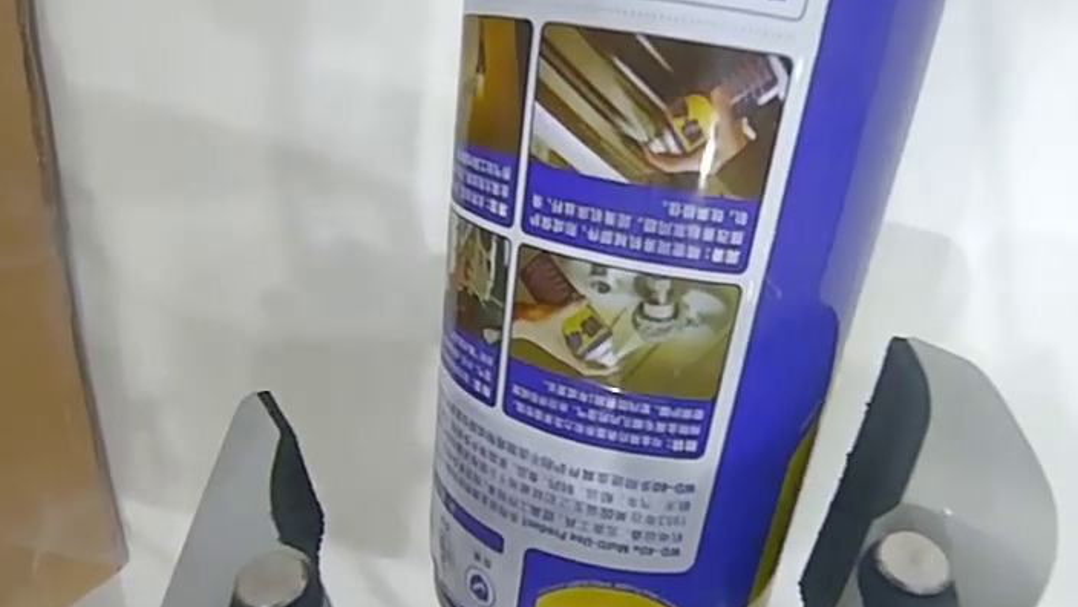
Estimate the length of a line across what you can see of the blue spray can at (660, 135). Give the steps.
Real size ~ 5.8 cm
Edge pixels: (457, 116), (897, 158)
Apparent size = sqrt((897 - 457)**2 + (158 - 116)**2) = 442 px
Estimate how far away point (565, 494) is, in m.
0.107
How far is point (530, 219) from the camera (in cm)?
9.6
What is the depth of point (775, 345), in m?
0.099
